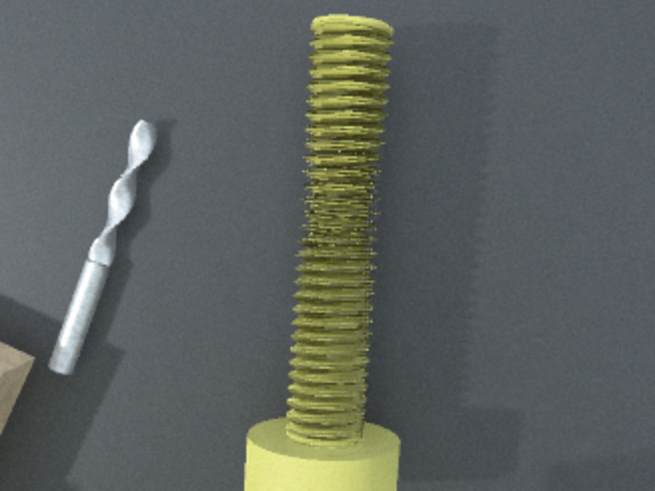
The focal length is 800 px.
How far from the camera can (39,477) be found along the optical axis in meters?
0.22

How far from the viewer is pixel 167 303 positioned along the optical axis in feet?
0.71

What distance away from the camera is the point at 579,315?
213 millimetres

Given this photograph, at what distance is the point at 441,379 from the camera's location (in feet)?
0.71

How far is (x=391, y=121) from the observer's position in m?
0.21

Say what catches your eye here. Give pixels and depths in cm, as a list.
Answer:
- bolt (325, 431): 19.0 cm

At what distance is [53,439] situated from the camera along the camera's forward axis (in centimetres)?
22.0

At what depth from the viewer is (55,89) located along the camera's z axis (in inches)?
8.47
